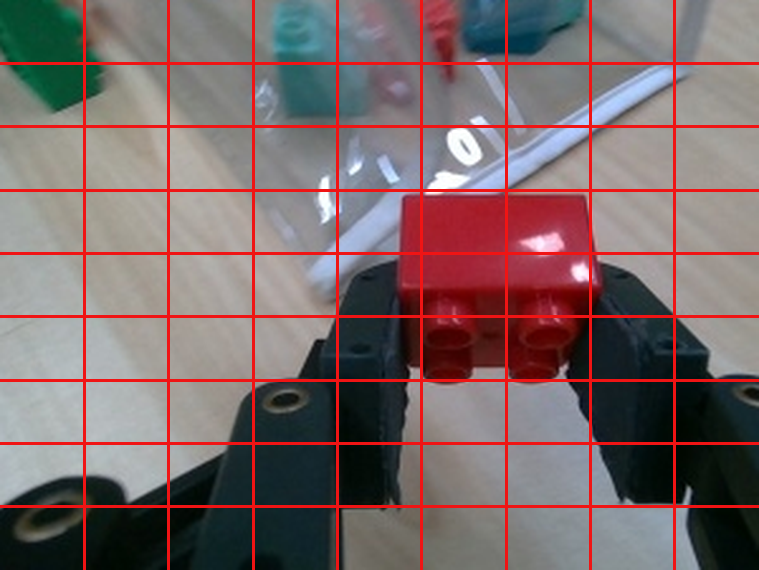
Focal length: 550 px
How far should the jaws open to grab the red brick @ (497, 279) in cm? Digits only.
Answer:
3.0
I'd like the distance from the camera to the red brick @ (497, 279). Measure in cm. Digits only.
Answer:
8.0
